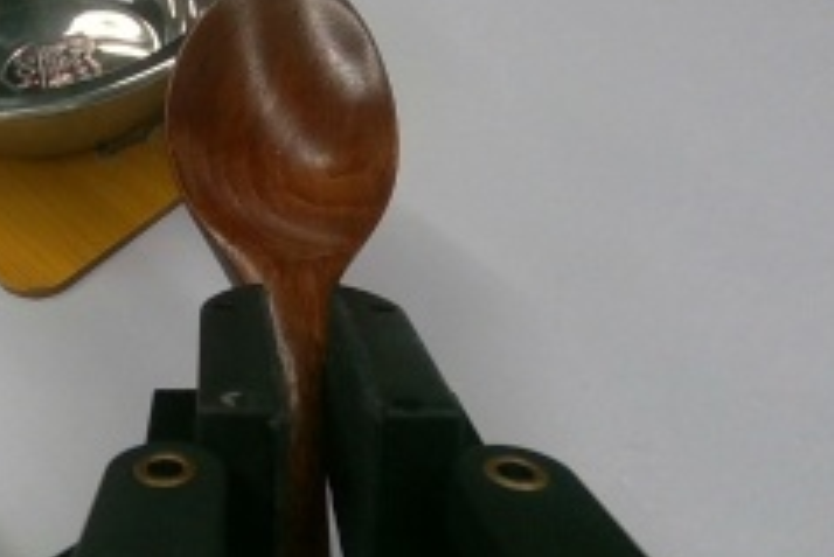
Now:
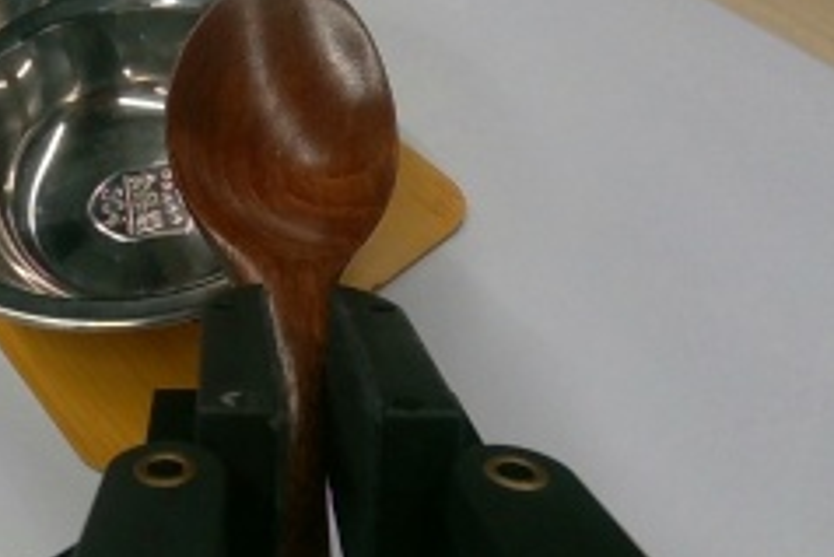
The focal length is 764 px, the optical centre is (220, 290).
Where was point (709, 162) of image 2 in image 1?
[587, 8]
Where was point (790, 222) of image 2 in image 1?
[662, 51]
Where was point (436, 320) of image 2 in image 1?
hidden
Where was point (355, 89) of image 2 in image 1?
moved
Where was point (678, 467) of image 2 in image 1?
[569, 253]
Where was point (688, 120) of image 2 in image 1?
out of view
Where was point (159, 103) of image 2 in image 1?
out of view
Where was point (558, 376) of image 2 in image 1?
[456, 186]
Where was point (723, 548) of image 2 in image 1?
[614, 314]
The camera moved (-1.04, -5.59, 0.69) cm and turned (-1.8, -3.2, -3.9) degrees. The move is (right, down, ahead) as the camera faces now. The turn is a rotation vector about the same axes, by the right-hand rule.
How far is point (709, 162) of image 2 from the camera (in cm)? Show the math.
In image 1: (587, 8)
Lens distortion: small
Corrected for the turn = (587, 8) rotated by (1.8, 3.2, 3.9) degrees = (666, 0)
Parallax in y = 0 - 162 = -162 px
Pixels from centre = 0 - 290 = -290 px
Depth = (focal length × move down - pixels from centre × move ahead) / parallax = (764 × (-5.59) - (-290) × 0.69) / (-162) = (-4270.76 - (-200.1)) / (-162) = -4070.66 / (-162) = 25.1 cm
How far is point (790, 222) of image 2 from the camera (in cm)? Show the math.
In image 1: (662, 51)
Lens distortion: small
Corrected for the turn = (662, 51) rotated by (1.8, 3.2, 3.9) degrees = (743, 49)
Parallax in y = 49 - 222 = -173 px
Pixels from centre = 49 - 290 = -241 px
Depth = (focal length × move down - pixels from centre × move ahead) / parallax = (764 × (-5.59) - (-241) × 0.69) / (-173) = (-4270.76 - (-166.29)) / (-173) = -4104.47 / (-173) = 23.7 cm
